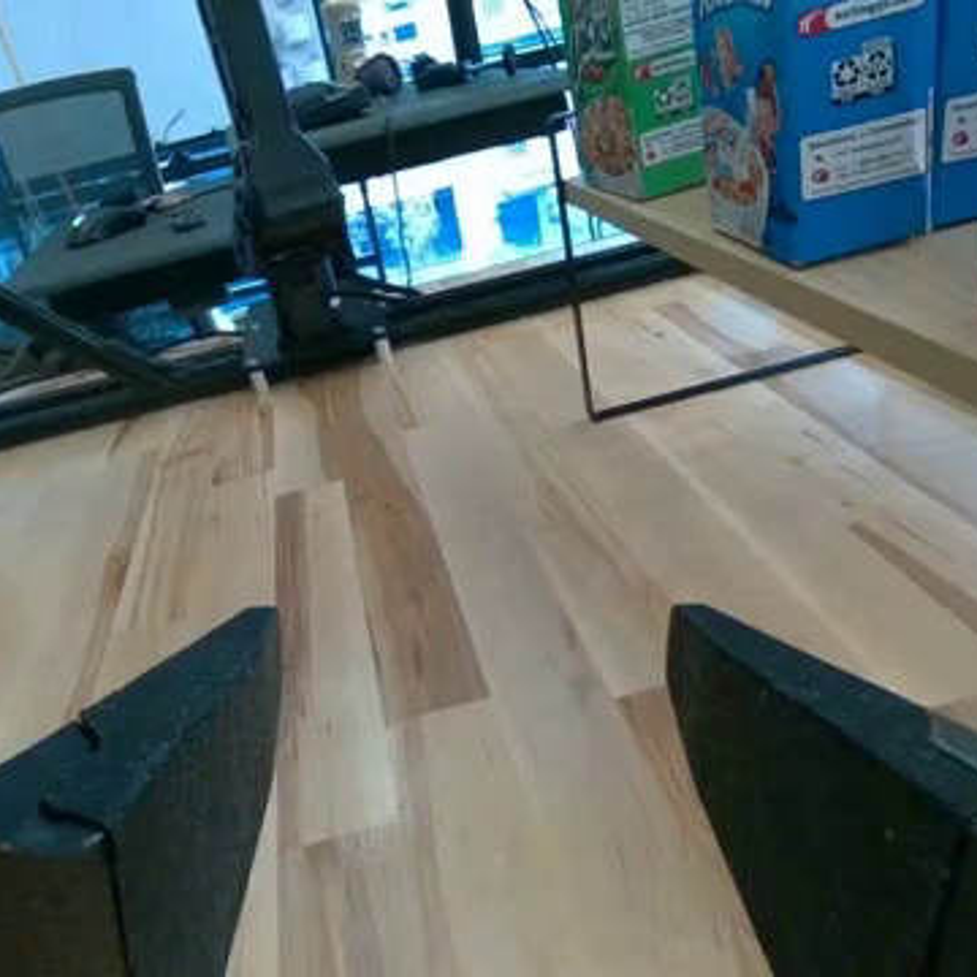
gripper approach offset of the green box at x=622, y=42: 311 millimeters
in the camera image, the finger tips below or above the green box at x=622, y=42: below
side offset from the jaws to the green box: 80 millimeters to the right
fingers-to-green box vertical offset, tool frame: 102 millimeters up
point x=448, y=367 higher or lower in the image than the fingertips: higher
